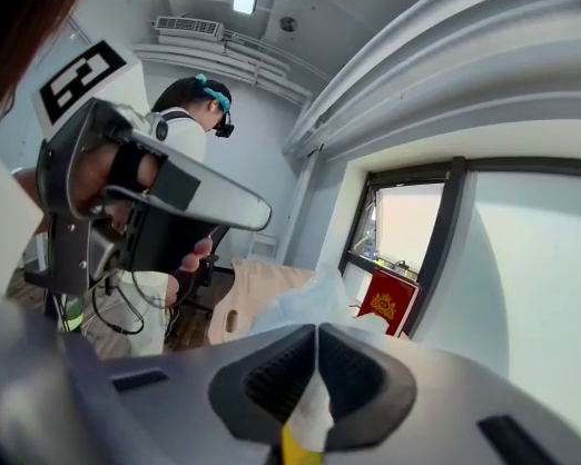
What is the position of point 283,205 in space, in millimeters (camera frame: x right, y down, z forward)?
(-107, -393, 2417)

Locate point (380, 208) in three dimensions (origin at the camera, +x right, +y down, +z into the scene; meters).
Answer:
(0.892, -0.250, 1.527)

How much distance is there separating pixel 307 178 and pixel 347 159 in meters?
0.59

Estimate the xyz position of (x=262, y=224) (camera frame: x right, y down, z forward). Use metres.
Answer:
(-0.020, -0.006, 0.120)

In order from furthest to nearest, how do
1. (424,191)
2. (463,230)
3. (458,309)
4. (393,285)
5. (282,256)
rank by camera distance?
(282,256)
(424,191)
(463,230)
(458,309)
(393,285)

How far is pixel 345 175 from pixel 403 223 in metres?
0.70

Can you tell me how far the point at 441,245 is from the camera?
73.3 cm

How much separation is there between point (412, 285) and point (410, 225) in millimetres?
978

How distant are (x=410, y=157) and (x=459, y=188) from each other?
435 millimetres

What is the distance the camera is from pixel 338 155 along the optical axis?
1.78m

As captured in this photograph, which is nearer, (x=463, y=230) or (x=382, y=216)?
(x=463, y=230)

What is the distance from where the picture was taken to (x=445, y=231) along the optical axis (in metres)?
0.72

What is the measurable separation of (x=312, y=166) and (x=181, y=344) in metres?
2.18

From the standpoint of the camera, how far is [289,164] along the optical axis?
2.34 meters

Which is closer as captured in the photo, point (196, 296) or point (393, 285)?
point (393, 285)

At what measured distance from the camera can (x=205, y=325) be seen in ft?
4.15

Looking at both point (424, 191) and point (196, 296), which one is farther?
point (196, 296)

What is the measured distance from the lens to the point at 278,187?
7.751 ft

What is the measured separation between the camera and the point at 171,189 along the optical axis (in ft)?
0.27

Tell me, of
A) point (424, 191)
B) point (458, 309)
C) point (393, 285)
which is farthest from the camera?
point (424, 191)

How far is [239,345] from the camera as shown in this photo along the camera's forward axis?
0.230 ft

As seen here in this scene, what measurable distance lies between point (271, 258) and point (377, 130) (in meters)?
2.08

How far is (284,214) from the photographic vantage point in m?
2.44
